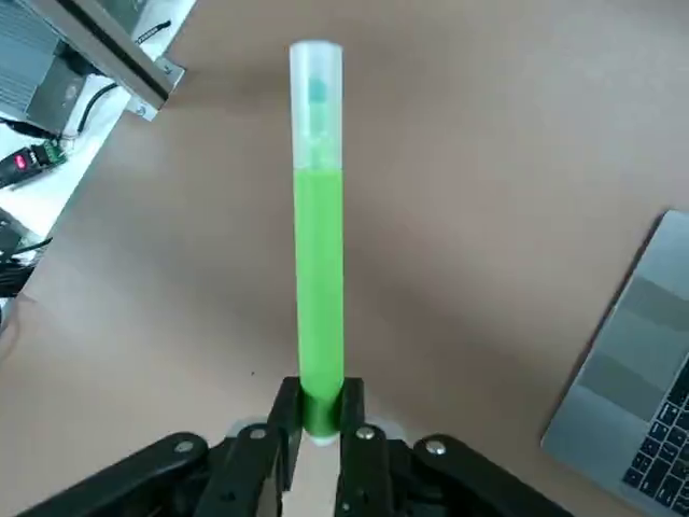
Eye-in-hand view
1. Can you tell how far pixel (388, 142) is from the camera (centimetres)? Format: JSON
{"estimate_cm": 48.7}
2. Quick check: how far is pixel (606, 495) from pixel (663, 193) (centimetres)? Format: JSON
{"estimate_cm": 34.0}
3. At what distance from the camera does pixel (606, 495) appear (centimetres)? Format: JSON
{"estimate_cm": 45.0}
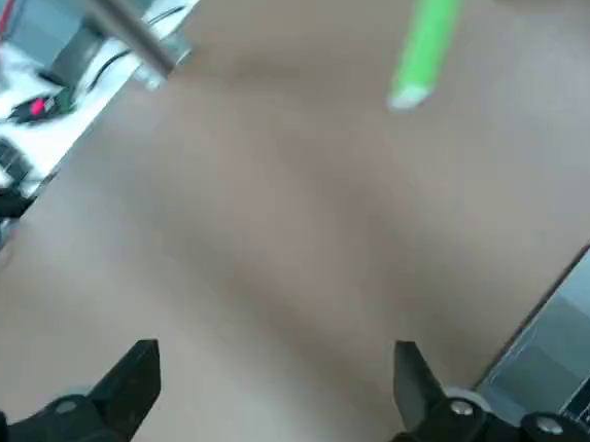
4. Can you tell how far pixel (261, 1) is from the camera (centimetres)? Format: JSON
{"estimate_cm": 54.4}
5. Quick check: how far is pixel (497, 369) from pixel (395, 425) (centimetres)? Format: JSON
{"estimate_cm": 14.4}
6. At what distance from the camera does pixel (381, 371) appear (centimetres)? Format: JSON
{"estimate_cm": 50.5}
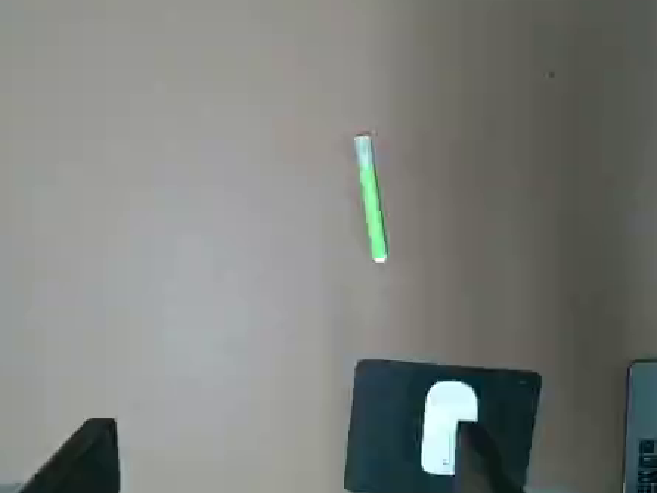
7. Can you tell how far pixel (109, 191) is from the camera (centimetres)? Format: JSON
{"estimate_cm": 60.1}
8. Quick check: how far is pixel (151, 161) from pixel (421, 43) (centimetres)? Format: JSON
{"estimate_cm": 30.4}
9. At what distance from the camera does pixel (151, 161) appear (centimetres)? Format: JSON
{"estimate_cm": 59.6}
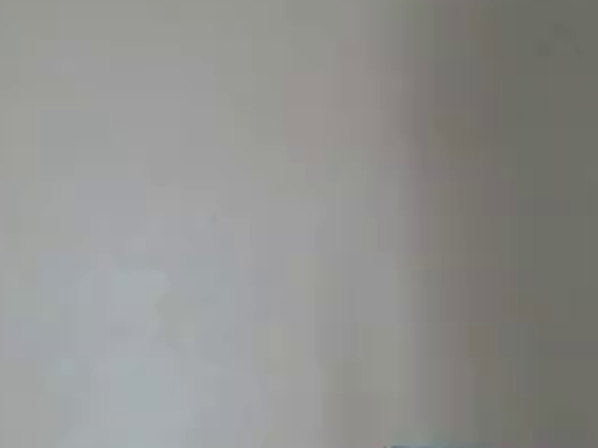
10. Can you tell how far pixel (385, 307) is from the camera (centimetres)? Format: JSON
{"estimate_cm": 60.0}
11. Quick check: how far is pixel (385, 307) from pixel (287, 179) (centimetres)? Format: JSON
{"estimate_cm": 11.2}
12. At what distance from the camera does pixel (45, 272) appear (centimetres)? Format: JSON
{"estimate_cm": 60.1}
